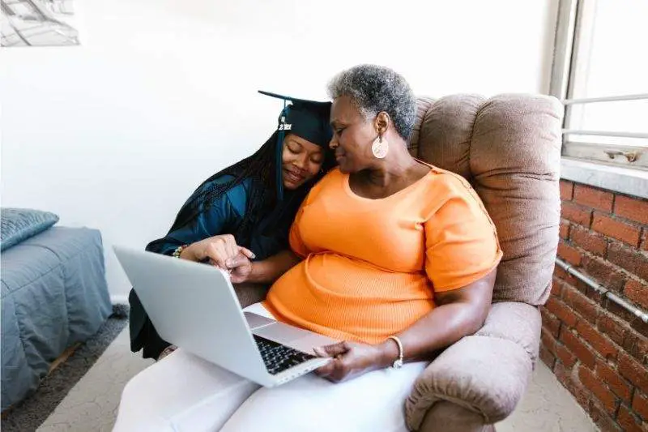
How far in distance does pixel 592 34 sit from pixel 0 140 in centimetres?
250

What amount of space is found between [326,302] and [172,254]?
446 mm

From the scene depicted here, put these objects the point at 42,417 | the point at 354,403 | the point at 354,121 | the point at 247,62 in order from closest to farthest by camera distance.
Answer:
1. the point at 354,403
2. the point at 354,121
3. the point at 42,417
4. the point at 247,62

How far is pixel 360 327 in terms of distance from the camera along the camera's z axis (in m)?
1.06

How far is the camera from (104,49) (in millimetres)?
1891

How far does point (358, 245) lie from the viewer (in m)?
1.13

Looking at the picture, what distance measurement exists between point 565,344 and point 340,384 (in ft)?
3.76

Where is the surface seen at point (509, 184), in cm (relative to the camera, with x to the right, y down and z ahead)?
(49, -8, 120)

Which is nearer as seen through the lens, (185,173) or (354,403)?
(354,403)

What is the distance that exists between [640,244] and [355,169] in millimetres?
844

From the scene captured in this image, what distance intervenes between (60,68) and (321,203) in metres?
1.42

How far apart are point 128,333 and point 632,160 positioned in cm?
209

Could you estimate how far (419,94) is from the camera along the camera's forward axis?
1.85m

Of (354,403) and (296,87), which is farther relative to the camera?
(296,87)

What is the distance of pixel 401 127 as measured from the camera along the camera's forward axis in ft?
4.02

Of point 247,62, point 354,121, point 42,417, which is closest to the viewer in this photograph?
point 354,121

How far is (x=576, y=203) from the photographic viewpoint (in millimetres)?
1613

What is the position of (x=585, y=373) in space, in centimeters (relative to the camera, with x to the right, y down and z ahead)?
(89, 53, 155)

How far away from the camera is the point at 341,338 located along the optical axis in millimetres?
1054

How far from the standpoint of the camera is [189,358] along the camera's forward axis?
3.43 feet

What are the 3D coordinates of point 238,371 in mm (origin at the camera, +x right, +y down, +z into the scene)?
(-167, 305, 896)

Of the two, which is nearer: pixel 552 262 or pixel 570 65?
pixel 552 262

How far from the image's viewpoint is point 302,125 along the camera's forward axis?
1312 mm
